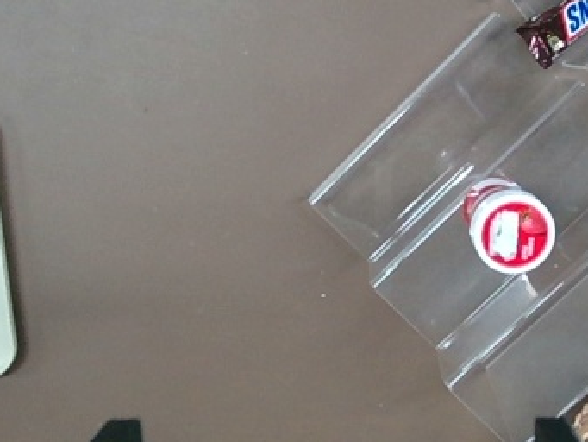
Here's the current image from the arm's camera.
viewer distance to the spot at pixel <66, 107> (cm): 63.1
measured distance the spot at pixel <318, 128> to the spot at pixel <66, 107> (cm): 22.2
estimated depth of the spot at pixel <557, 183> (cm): 57.8
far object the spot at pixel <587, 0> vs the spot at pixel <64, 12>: spot at pixel <64, 12>
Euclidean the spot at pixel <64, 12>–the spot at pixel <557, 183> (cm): 45.2
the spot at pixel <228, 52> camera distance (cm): 59.9
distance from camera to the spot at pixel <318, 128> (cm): 60.2
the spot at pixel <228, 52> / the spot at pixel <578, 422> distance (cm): 45.1
